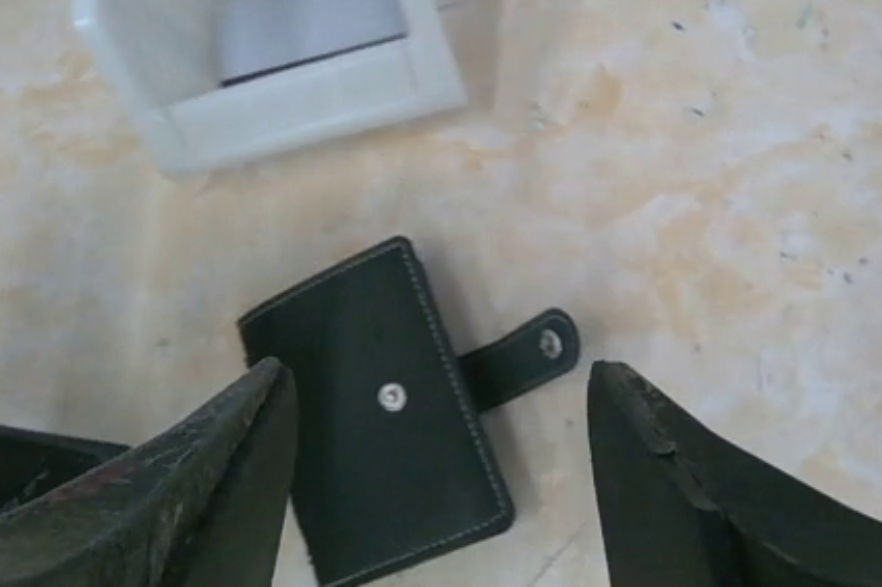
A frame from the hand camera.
approach-axis distance from the gripper tips to the wallet at pixel [399, 484]: 0.05 meters
remaining TCP advance to the strap at pixel [526, 359]: 0.09 meters
the wallet at pixel [399, 484] lateral offset from jaws: 0.02 meters to the left
